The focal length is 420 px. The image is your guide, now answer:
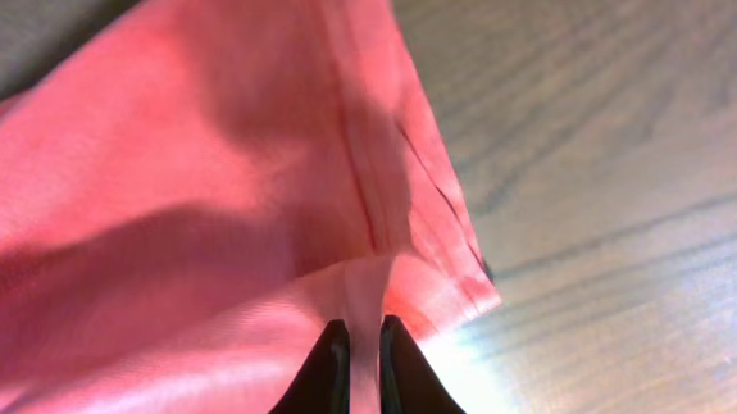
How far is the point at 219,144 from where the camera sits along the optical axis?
0.146m

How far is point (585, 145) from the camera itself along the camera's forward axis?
0.175 meters

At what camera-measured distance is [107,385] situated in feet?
0.567

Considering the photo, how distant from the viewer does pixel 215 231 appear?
0.159 meters

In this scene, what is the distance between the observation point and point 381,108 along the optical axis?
151 mm

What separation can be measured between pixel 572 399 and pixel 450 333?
10.6 centimetres

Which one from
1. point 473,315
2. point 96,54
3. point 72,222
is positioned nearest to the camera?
point 96,54

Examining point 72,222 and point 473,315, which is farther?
point 473,315

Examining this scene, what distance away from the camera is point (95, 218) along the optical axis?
147 mm

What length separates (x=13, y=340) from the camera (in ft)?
0.518

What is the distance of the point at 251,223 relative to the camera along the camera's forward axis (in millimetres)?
161

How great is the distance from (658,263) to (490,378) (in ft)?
0.347

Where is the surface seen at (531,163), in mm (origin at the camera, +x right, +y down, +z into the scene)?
(68, -18, 174)

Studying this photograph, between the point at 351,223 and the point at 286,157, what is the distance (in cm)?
3.8

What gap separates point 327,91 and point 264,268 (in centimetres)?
7.6

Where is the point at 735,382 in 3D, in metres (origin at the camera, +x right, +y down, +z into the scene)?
(0.240, 0.115, 0.277)

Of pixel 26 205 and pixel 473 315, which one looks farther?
pixel 473 315

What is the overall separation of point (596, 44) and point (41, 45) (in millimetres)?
189

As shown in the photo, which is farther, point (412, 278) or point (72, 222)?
point (412, 278)

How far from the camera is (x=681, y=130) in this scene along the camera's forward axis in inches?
7.12

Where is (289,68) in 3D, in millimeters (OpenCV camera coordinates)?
(-27, -47, 139)

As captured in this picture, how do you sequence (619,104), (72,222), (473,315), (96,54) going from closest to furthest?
(96,54), (72,222), (619,104), (473,315)

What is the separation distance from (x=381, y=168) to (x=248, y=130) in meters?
0.051
